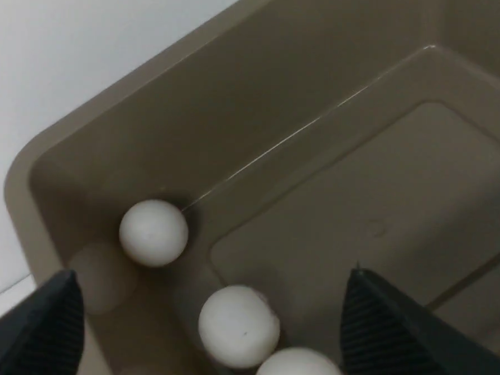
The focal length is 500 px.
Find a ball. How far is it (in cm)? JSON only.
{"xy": [153, 225], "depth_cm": 26.7}
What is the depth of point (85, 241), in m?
0.256
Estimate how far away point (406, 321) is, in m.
0.089
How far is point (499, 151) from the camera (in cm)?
27.7
